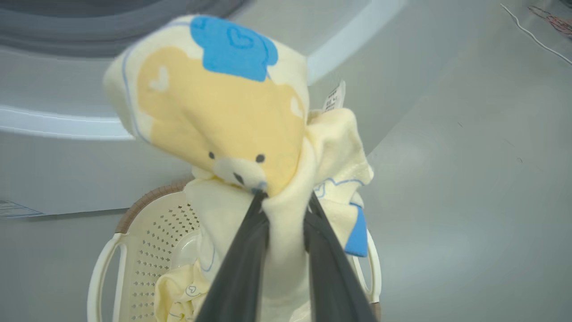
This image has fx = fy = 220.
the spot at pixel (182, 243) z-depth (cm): 37.7
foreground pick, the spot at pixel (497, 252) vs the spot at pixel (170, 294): spot at pixel (170, 294)
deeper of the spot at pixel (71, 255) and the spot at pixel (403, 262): spot at pixel (403, 262)
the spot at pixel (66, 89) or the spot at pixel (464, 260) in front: spot at pixel (66, 89)
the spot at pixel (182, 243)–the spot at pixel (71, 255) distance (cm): 18.1
